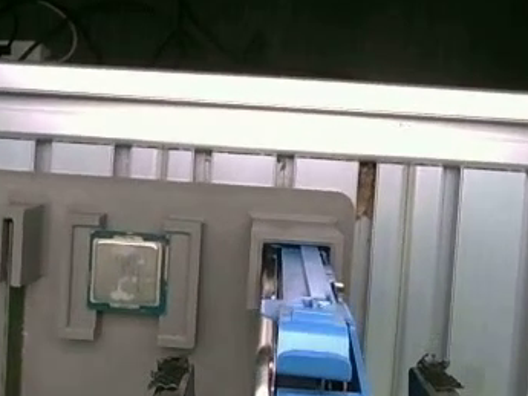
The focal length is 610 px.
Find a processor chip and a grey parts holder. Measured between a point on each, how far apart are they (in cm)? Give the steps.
Processor chip: pixel (124, 260), depth ≈ 27.8 cm
Grey parts holder: pixel (46, 366), depth ≈ 29.3 cm
Difference in the image plane ≈ 6.9 cm
Depth difference = 29.3 - 27.8 = 1.5 cm
Straight-line distance = sqrt(difference in the image plane^2 + depth difference^2) = sqrt(6.9^2 + 1.5^2) = 7.1 cm
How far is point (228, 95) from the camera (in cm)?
29.5
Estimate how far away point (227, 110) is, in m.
0.30
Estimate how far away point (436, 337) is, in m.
0.29
